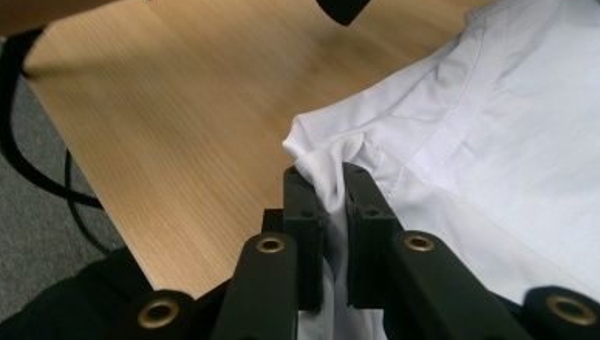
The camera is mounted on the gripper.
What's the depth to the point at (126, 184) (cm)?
15 cm
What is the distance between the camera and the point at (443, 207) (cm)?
11 cm
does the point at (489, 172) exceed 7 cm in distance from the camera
yes
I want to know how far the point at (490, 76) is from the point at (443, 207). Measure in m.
0.06 m
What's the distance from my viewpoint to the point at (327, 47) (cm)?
20 cm
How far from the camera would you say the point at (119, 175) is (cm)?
15 cm
